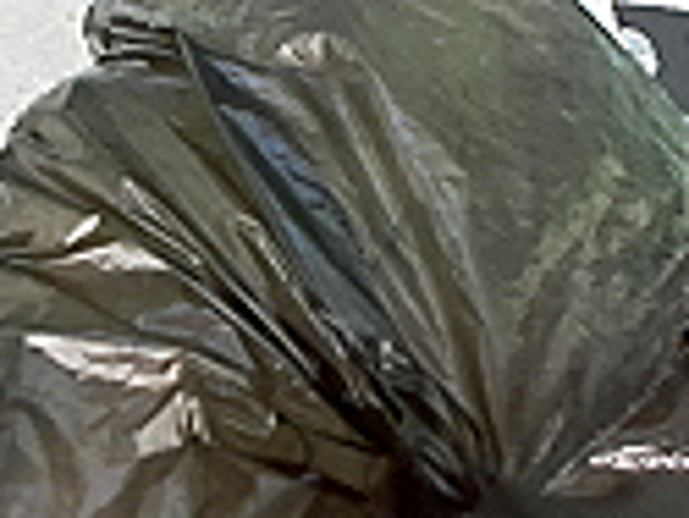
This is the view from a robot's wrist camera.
### The spot at [526, 438] closer than 20 cm to the lens? Write 1 for yes and 0 for no.
1

### The spot at [272, 344] closer than 17 cm to the lens? Write 1 for yes and 0 for no.
1

### The spot at [350, 438] closer than 20 cm to the lens? Write 1 for yes and 0 for no.
1

